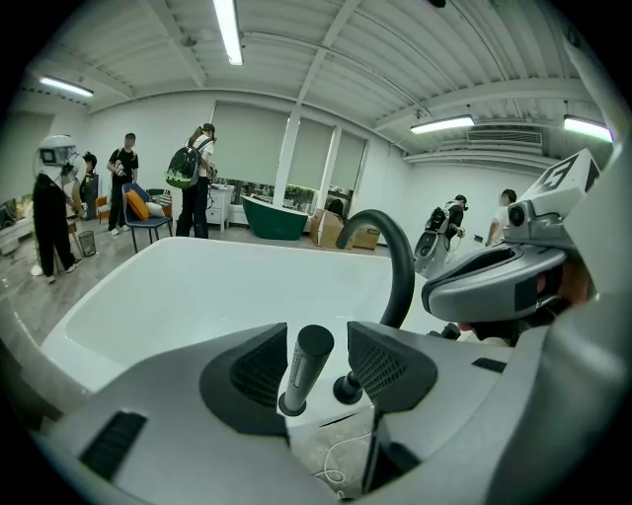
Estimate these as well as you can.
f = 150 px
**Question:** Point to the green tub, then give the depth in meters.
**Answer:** <276, 216>, 2.31m

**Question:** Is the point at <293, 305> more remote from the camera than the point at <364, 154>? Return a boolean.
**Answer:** False

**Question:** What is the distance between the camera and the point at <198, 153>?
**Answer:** Approximately 1.19m

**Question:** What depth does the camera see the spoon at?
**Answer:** I can't find the spoon in this picture.

